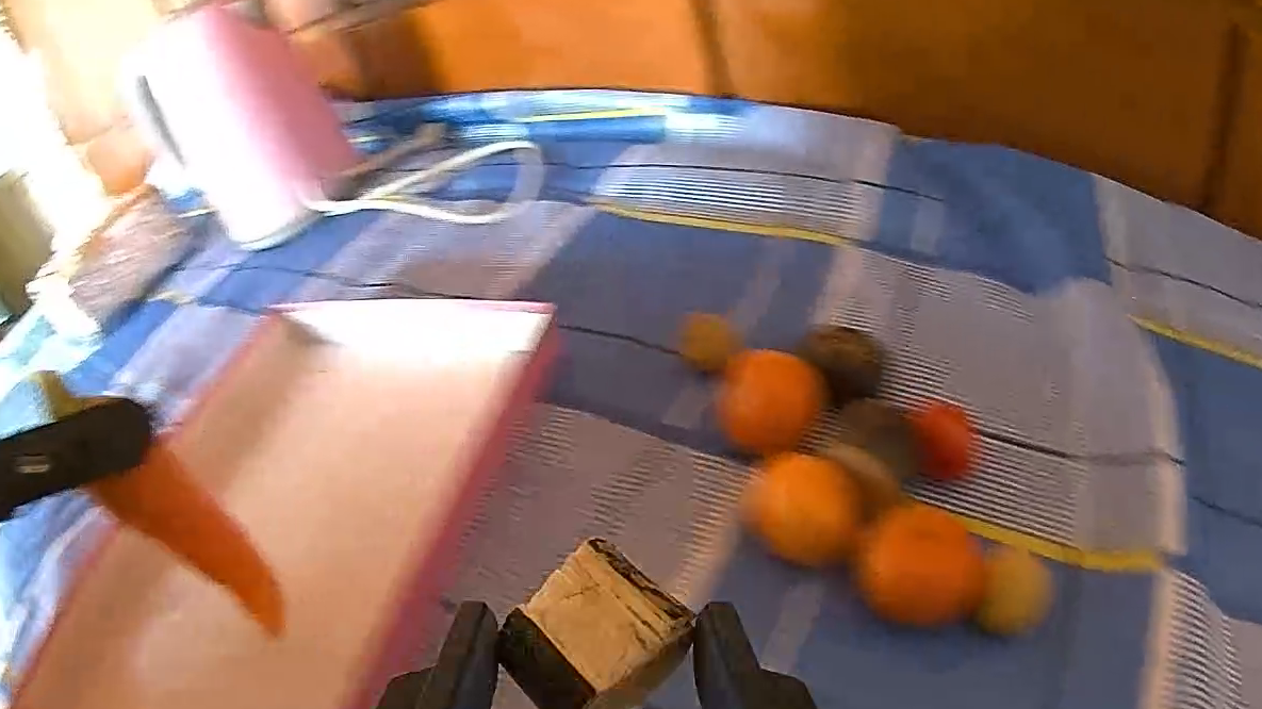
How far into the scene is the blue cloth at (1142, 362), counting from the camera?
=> 212 mm.
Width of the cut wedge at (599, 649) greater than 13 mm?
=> Yep.
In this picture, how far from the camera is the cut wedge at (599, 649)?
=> 109 mm.
